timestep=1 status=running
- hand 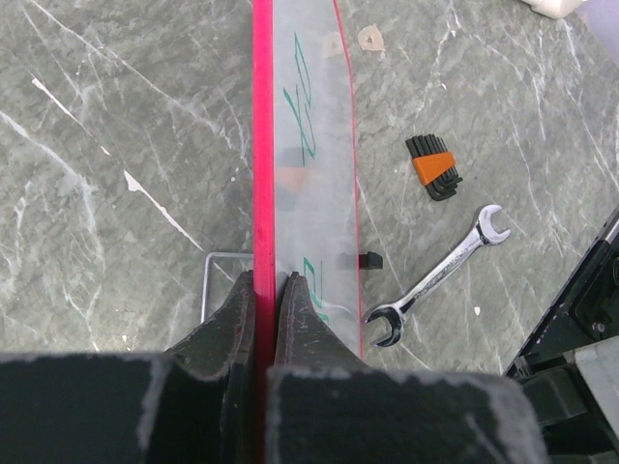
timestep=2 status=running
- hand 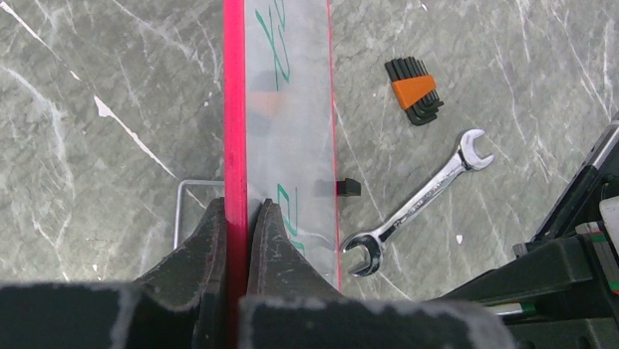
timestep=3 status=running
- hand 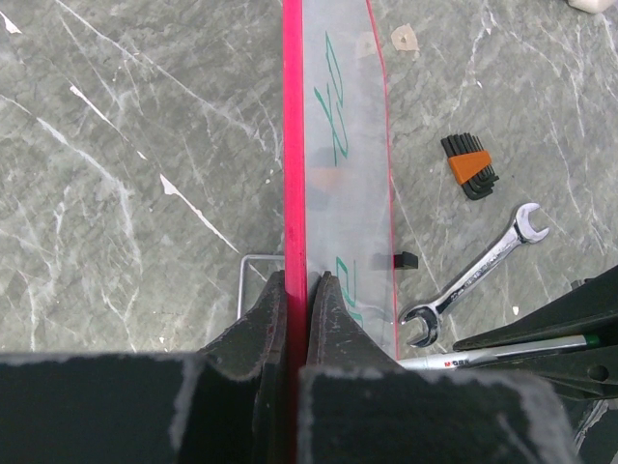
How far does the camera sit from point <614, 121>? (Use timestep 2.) 59.6 centimeters.
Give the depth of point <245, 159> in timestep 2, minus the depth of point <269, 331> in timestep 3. 3.3 centimeters.
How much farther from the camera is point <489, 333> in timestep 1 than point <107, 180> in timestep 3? 10.0 centimeters.
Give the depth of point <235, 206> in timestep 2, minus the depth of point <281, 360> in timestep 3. 4.7 centimeters.
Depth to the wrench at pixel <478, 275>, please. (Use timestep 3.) 44.6 centimeters.
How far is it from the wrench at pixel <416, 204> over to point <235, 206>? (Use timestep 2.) 37.1 centimeters.
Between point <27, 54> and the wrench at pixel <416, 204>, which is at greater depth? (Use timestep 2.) The wrench at pixel <416, 204>.
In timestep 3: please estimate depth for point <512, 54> 50.0 centimeters.
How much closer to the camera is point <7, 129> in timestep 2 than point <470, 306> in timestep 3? 11.1 centimeters.
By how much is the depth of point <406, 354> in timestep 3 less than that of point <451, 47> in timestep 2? 9.2 centimeters.
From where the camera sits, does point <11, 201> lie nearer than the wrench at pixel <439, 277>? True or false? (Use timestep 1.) True.
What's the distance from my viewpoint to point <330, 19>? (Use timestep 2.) 45.0 centimeters.
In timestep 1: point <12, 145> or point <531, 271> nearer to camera Point <12, 145>.
